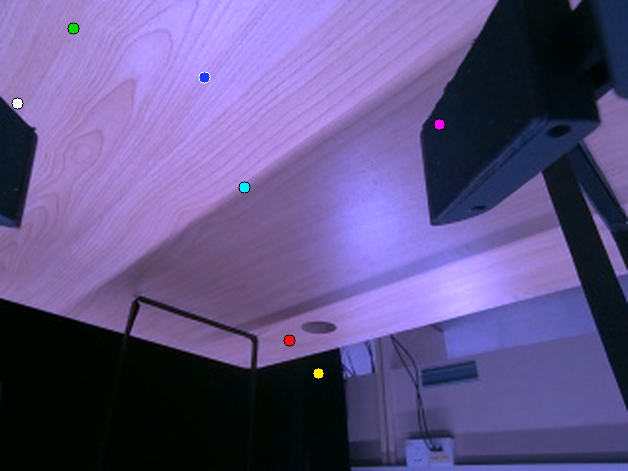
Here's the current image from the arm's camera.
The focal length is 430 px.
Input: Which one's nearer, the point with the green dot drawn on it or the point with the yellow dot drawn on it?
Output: point with the green dot drawn on it
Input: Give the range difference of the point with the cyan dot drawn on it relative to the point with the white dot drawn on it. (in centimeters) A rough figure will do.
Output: 10
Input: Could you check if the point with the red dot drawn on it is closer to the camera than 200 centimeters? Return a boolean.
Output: true
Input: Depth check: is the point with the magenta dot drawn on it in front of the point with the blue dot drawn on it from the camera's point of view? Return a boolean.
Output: true
